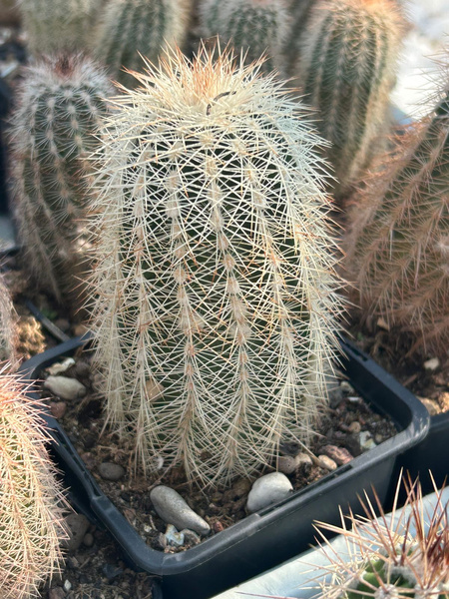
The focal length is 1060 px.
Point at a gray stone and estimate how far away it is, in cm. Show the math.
Location: (177, 510)
Edges: (151, 491), (207, 533)
Size in the image = sqrt((207 - 151)^2 + (533 - 491)^2) = 70 px
Physical size: about 1.6 cm
Depth = focal length * physical size / size in the image = 1060 * 1.6 / 70 = 24.2 cm
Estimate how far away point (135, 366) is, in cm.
23.3
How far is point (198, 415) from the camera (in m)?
0.234
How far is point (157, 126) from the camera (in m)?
0.219
